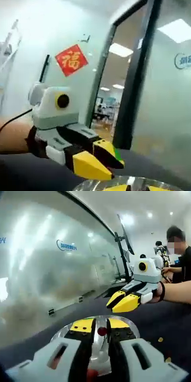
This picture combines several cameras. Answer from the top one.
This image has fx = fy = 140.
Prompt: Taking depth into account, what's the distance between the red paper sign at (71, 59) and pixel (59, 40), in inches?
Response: 14.1 in

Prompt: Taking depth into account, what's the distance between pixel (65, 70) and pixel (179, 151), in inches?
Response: 65.3 in

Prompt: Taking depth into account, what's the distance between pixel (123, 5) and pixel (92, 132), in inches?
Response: 81.2 in

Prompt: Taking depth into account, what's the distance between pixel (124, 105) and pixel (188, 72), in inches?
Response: 19.1 in

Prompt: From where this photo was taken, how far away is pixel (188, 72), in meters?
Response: 0.547 m

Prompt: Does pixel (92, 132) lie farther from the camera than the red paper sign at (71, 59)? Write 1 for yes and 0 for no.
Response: 0

